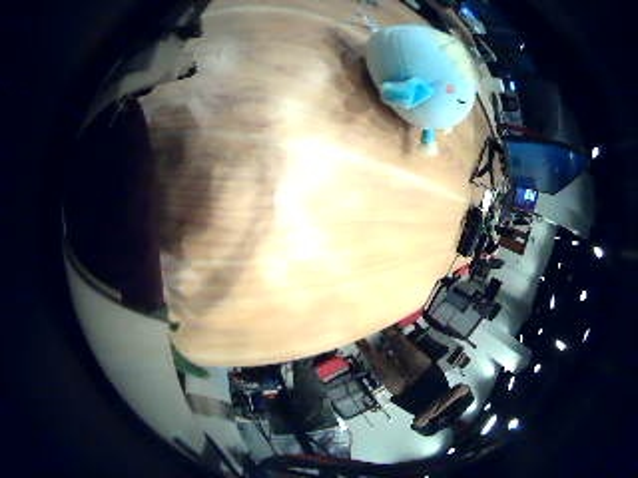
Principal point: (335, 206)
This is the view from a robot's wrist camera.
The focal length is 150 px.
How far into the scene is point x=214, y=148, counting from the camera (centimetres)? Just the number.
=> 8.5
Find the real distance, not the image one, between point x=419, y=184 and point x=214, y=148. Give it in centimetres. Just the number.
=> 23.6
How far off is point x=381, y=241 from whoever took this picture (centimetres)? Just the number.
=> 18.8
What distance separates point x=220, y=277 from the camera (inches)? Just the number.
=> 4.5
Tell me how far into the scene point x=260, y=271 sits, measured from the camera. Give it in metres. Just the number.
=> 0.129
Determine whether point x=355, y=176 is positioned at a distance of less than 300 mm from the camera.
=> yes
